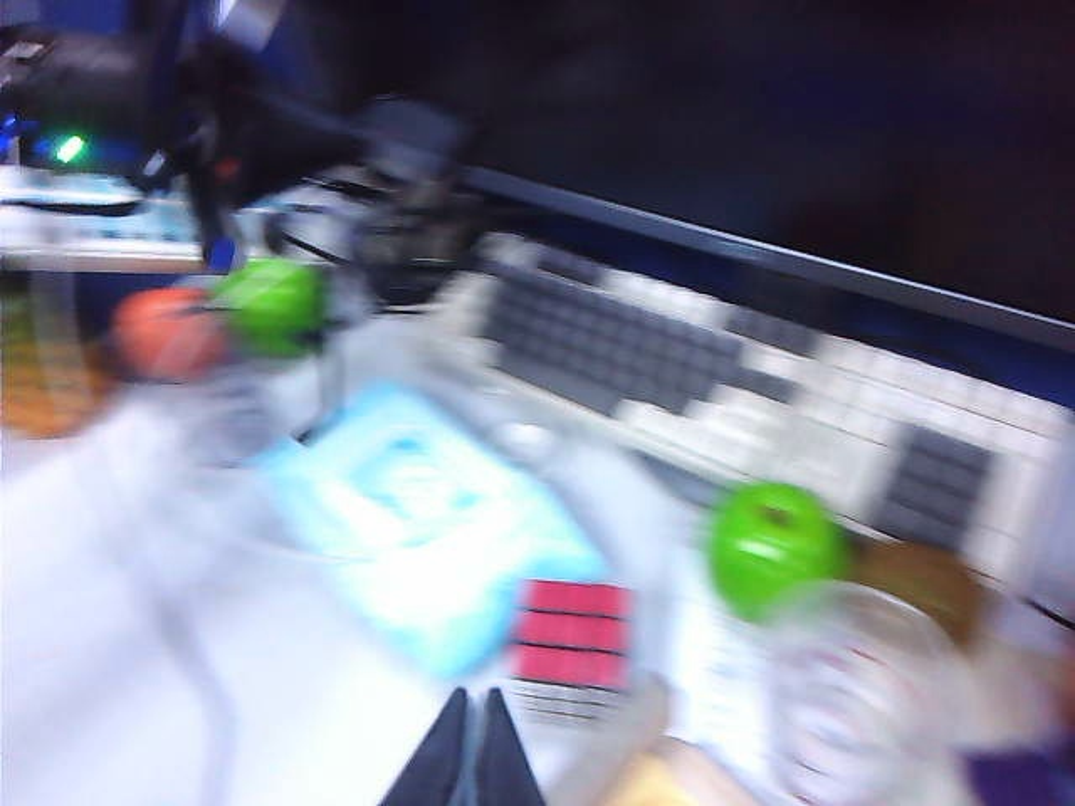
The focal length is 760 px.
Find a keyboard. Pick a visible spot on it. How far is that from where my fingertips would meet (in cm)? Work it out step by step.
Where the fingertips would meet: at (475, 697), depth ≈ 9.6 cm
Keyboard: at (919, 452), depth ≈ 46.9 cm
Ahead = object depth - fingertip depth = 46.9 - 9.6 = 37.3 cm
Right of the fingertips ≈ 23.7 cm
Down from the fingertips ≈ -0.5 cm
Total distance = sqrt(ahead^2 + right^2 + down^2) = sqrt(37.3^2 + 23.7^2 + (-0.5)^2) = 44.2 cm
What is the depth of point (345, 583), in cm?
46.1
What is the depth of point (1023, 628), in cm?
43.0
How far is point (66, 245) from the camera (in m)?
0.564
